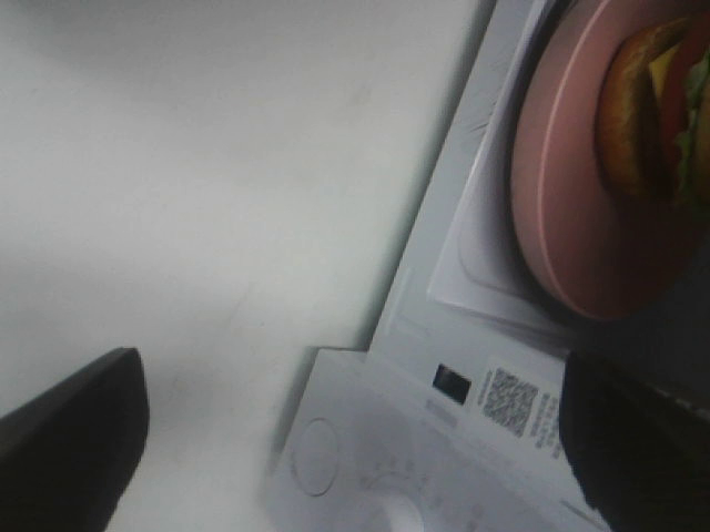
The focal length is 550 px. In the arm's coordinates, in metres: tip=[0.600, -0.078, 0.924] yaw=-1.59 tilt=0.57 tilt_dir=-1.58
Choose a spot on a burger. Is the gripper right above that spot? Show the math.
Burger: pixel (651, 133)
Spot straight below the gripper: (147, 203)
Offset right in the image ≈ 0.253 m
Offset up in the image ≈ 0.023 m
Image right, in the arm's axes = (cos(yaw), sin(yaw)) = (cos(-1.59), sin(-1.59)) = (-0.019, -1.000)
Image up, in the arm's axes = (-sin(yaw), cos(yaw)) = (1.000, -0.019)
Move = offset right × image right + offset up × image up = 0.253 × (-0.019, -1.000) + 0.023 × (1.000, -0.019) = (0.018, -0.253) m
Target = tip + move = (0.600, -0.078) + (0.018, -0.253) = (0.618, -0.331) m
Distance to move = √(0.018² + (-0.253)²) = 0.254 m
Lined up (within 0.02 m)? 0.254 ≥ 0.02, so no
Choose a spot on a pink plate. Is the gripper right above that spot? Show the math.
Pink plate: pixel (605, 252)
Spot straight below the gripper: (147, 203)
Offset right in the image ≈ 0.261 m
Offset up in the image ≈ -0.055 m
Image right, in the arm's axes = (cos(yaw), sin(yaw)) = (cos(-1.59), sin(-1.59)) = (-0.019, -1.000)
Image up, in the arm's axes = (-sin(yaw), cos(yaw)) = (1.000, -0.019)
Move = offset right × image right + offset up × image up = 0.261 × (-0.019, -1.000) + (-0.055) × (1.000, -0.019) = (-0.060, -0.260) m
Target = tip + move = (0.600, -0.078) + (-0.060, -0.260) = (0.540, -0.338) m
Distance to move = √((-0.060)² + (-0.260)²) = 0.267 m
Lined up (within 0.02 m)? 0.267 ≥ 0.02, so no
